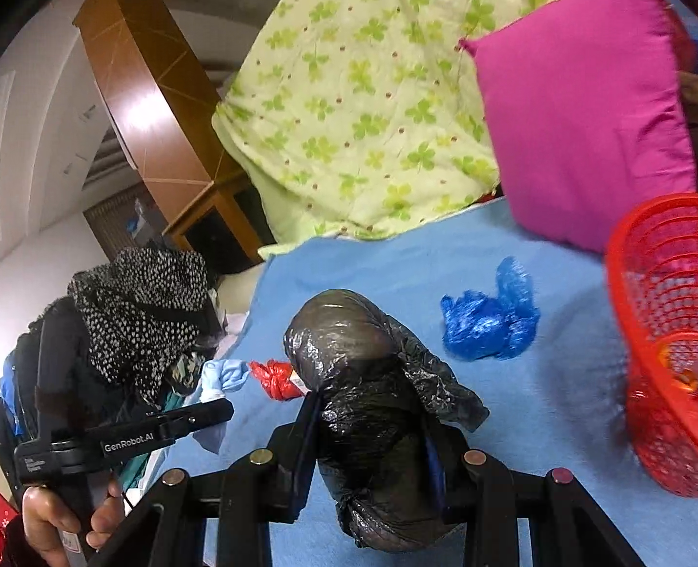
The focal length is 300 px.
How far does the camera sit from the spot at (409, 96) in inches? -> 33.7
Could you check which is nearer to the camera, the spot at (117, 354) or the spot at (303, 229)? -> spot at (117, 354)
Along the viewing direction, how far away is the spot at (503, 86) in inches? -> 12.6
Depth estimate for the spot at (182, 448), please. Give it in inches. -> 17.3
